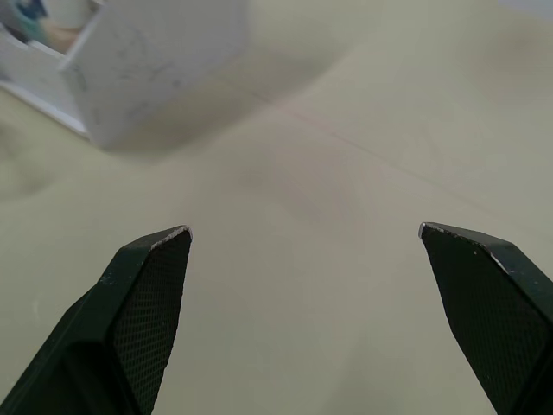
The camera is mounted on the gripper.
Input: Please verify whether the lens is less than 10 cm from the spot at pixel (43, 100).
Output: no
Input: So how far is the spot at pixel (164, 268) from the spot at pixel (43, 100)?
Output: About 254 mm.
